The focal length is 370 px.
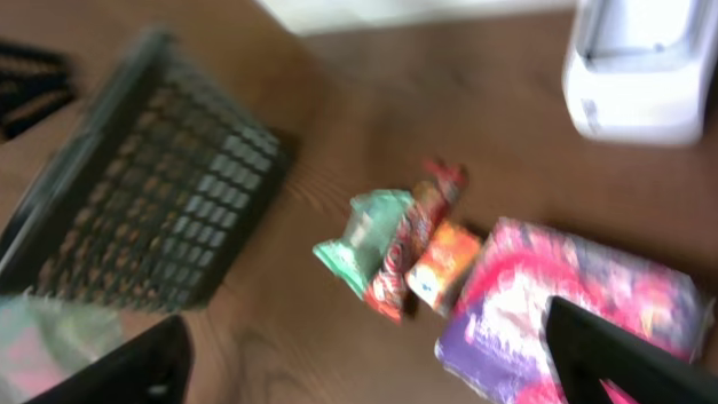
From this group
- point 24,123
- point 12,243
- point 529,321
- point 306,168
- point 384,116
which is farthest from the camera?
point 306,168

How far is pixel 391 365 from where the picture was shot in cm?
36.5

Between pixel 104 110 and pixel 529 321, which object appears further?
pixel 104 110

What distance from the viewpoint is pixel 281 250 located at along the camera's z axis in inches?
22.37

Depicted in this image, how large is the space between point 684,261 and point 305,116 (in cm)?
59.5

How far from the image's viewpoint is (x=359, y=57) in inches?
26.54

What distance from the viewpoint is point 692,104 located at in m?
0.253

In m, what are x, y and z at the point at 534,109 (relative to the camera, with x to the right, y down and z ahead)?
(0.184, -0.098, 0.390)

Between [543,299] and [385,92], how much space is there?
41.4 centimetres

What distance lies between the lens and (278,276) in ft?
1.783

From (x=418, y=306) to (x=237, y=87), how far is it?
0.871 meters

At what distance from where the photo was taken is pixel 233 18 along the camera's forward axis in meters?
0.940

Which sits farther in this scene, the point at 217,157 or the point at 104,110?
the point at 217,157

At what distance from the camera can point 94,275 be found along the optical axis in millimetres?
482

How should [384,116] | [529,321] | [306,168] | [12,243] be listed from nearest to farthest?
[529,321], [12,243], [384,116], [306,168]

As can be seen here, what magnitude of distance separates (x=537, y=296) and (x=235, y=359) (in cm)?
43.3

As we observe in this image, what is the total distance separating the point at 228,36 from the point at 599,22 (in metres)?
0.879

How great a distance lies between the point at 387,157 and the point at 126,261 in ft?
1.273

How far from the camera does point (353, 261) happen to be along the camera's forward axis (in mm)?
408

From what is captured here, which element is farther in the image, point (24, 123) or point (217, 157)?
point (217, 157)

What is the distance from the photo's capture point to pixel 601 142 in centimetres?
33.0

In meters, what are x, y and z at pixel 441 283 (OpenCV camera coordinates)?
(0.073, 0.072, 0.328)

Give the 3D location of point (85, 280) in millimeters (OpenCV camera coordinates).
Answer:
(-355, 103, 475)
